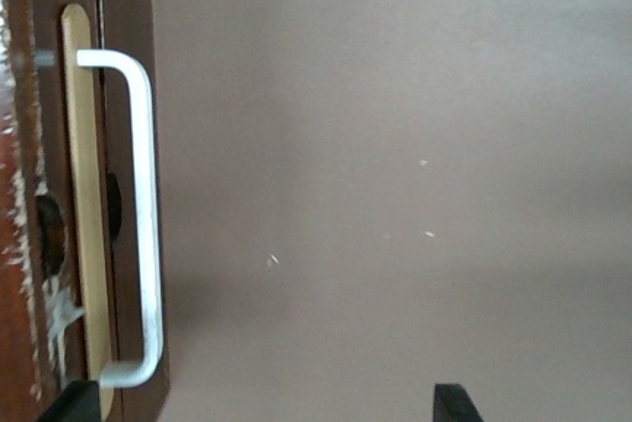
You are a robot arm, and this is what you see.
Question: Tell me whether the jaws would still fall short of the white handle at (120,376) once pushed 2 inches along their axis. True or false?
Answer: True

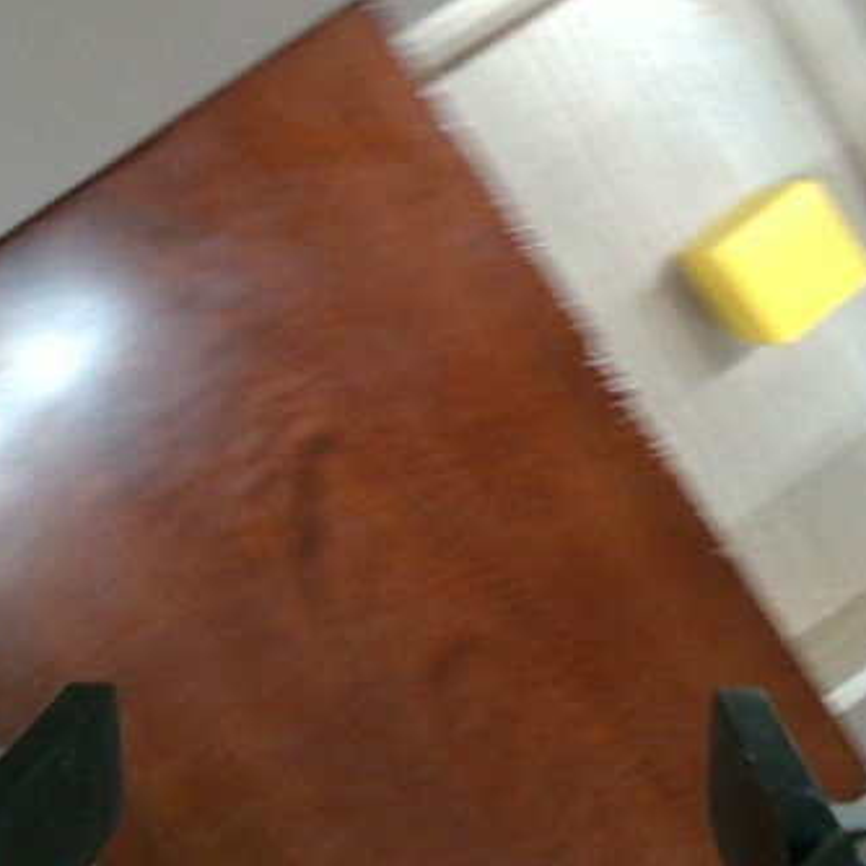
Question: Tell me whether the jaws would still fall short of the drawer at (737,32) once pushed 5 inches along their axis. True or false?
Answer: True

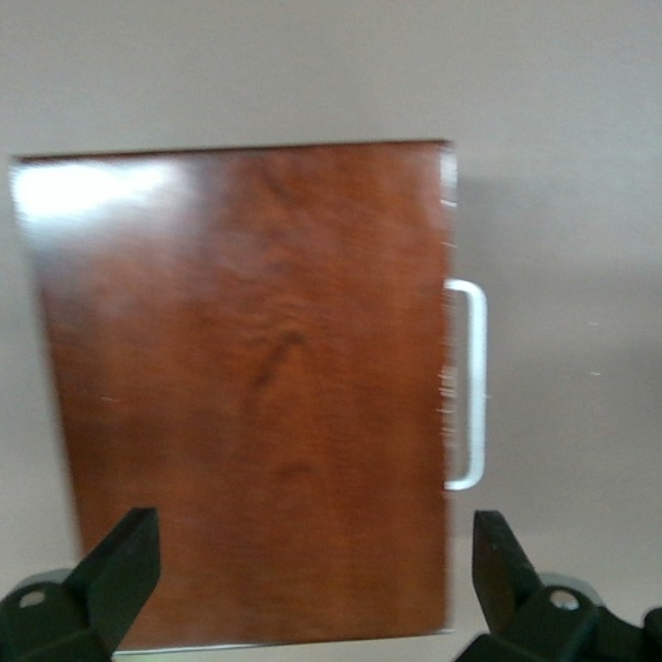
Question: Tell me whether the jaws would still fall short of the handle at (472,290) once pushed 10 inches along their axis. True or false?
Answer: True

